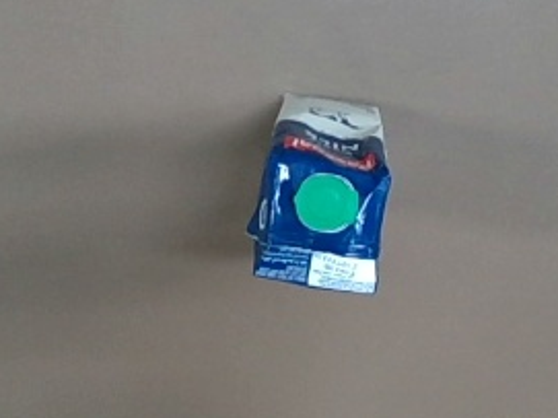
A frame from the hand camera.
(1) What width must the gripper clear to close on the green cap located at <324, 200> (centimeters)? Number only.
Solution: 3.5
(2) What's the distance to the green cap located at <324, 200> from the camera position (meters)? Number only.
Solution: 0.433
